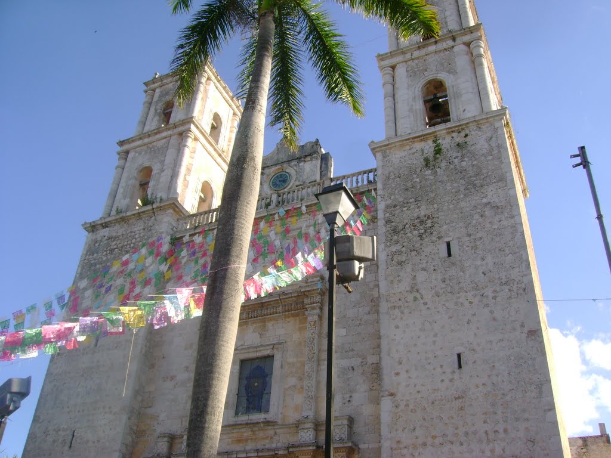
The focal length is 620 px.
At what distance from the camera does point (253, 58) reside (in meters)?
12.4

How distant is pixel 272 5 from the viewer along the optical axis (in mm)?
10930

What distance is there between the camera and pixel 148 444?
13.4 meters

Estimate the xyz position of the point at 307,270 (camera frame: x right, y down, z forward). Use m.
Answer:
(0.04, 0.87, 13.01)

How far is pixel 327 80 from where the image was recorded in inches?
480

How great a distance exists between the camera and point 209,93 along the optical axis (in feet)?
71.4

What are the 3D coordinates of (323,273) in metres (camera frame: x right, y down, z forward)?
(0.40, 1.00, 13.92)

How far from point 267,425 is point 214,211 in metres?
6.63

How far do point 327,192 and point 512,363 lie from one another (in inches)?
218

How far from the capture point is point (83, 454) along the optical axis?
44.2 feet

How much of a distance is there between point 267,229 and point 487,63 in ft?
25.1

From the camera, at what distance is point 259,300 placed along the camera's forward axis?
13844 millimetres

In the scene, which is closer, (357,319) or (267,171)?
(357,319)

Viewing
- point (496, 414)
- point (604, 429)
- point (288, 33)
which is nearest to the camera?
point (496, 414)

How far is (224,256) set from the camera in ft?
25.7

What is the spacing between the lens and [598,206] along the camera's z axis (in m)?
10.2

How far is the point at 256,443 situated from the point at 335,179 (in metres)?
6.72

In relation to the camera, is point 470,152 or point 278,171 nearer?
point 470,152

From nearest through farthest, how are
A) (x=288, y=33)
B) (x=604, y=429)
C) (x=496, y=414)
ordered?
(x=496, y=414) → (x=288, y=33) → (x=604, y=429)

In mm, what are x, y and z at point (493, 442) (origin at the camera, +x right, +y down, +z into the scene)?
(3046, 3472, 10031)

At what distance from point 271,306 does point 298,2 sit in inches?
252

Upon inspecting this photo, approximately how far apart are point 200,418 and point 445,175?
9080 millimetres

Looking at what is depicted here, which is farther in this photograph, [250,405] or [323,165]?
[323,165]
